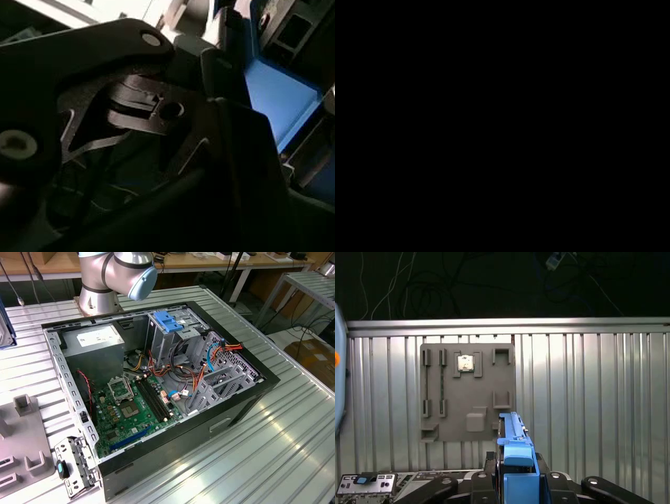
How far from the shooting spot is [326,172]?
0.114 metres

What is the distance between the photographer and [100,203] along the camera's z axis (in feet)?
5.745

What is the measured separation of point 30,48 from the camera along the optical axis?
3.60 inches

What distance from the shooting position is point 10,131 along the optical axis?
7.4cm

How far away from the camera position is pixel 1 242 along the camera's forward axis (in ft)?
0.237

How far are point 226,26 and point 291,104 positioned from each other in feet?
0.123

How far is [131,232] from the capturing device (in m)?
0.072

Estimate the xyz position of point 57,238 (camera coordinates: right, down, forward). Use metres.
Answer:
(-0.016, 0.017, 0.070)

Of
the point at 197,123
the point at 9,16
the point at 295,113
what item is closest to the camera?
the point at 197,123

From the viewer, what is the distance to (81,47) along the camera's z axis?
97 mm

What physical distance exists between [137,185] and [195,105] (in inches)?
61.69

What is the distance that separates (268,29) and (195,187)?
0.213ft

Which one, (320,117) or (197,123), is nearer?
(197,123)

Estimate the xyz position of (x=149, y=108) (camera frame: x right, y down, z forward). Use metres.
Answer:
(-0.004, -0.005, 0.111)

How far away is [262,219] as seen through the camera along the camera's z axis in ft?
0.241

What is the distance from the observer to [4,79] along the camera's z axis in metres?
0.083

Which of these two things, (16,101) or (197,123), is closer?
(16,101)

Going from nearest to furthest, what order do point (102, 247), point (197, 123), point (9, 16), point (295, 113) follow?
point (102, 247) < point (197, 123) < point (295, 113) < point (9, 16)

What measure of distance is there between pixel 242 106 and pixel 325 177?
0.116 feet

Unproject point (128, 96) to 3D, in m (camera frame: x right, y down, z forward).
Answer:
(-0.009, -0.007, 0.108)

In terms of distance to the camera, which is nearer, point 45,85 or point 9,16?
point 45,85
